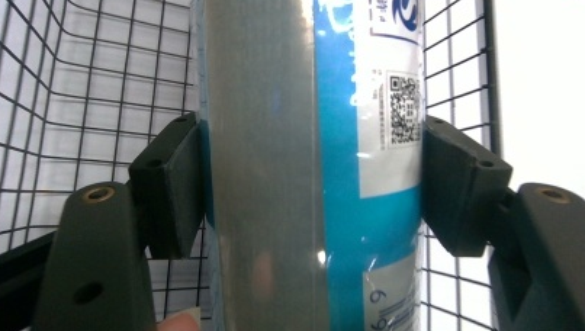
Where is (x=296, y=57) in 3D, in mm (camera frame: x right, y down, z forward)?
(1, -24, 71)

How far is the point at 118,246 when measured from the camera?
6.2 cm

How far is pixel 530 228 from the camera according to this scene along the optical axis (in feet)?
0.23

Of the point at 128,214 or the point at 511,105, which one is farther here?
the point at 511,105

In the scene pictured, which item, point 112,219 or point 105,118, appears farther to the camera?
point 105,118

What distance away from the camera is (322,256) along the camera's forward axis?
7.7 cm

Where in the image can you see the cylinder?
[272, 135]

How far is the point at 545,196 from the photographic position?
76mm

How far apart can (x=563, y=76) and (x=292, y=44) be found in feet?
0.93

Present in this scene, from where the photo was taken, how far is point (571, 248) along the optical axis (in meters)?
0.06

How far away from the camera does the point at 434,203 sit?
0.09 m

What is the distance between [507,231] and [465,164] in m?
0.02

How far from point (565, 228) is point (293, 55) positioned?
0.07m

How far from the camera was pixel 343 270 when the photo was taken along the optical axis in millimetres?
78

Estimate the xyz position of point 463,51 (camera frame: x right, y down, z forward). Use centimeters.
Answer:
(11.5, -7.7, 21.2)

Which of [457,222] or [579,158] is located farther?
[579,158]

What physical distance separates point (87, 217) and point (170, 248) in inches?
0.94

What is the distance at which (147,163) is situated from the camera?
79 millimetres
